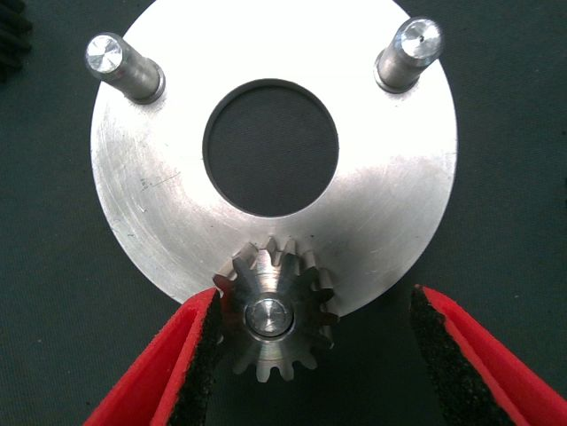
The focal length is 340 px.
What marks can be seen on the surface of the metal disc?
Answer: Fine scratches and scuffs
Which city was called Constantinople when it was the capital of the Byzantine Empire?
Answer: The city now called Istanbul was known as Constantinople.
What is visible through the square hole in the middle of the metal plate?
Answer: The hole is round, not square, and the dark surface underneath shows through it.
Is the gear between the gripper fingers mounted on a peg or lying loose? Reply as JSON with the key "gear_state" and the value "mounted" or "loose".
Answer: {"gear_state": "mounted"}
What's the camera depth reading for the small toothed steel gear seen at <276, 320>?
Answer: approximately 9.6cm
